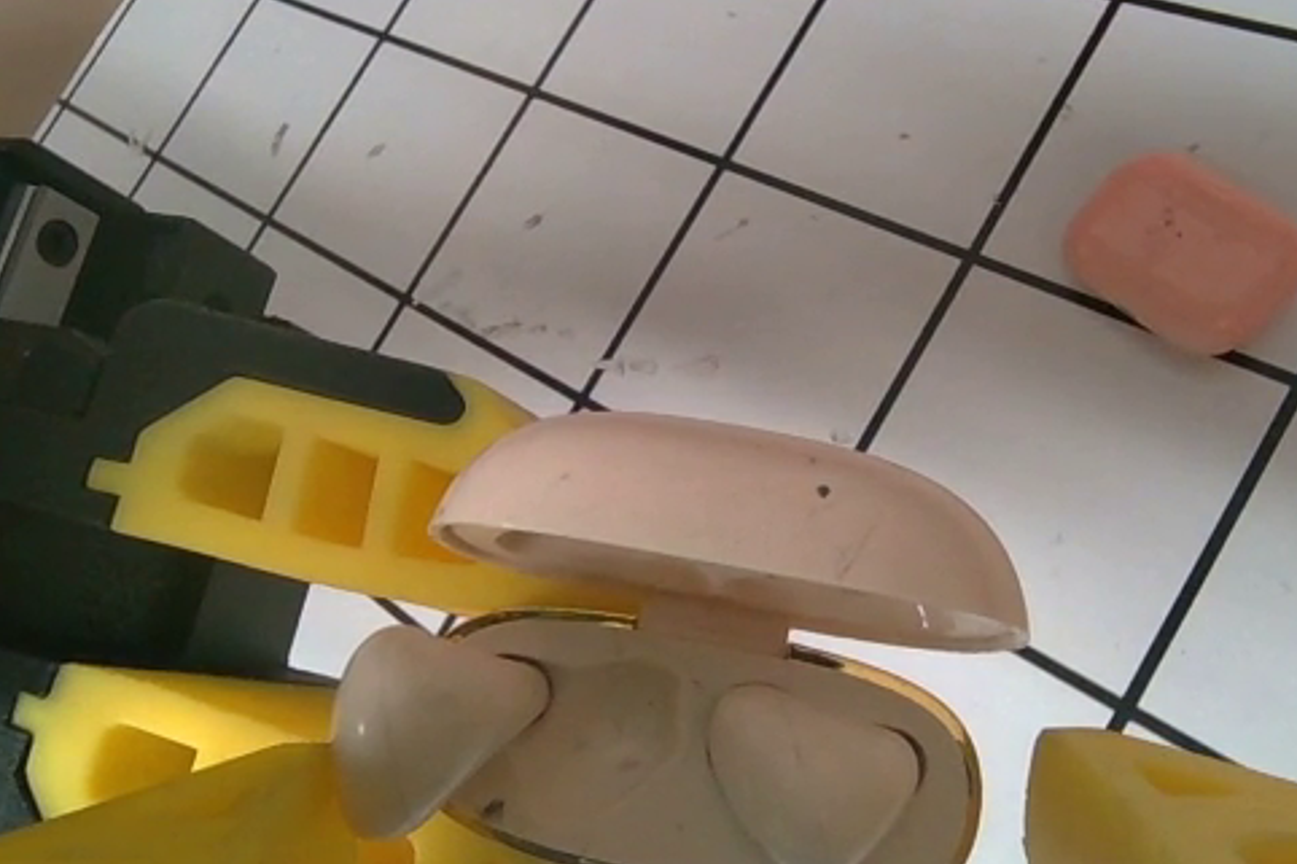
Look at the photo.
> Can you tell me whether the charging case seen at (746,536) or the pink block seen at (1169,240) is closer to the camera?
charging case
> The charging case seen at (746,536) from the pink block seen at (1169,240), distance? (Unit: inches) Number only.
10.0
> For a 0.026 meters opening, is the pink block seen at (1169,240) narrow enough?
No.
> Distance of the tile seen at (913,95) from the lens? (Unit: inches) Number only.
14.3
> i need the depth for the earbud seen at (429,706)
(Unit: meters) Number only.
0.085
